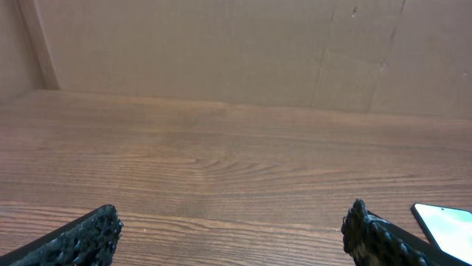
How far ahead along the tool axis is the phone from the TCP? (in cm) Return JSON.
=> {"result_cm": 15.4}
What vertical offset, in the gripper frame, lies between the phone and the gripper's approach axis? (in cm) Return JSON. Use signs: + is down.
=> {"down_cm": 16.4}
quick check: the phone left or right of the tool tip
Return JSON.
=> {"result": "right"}
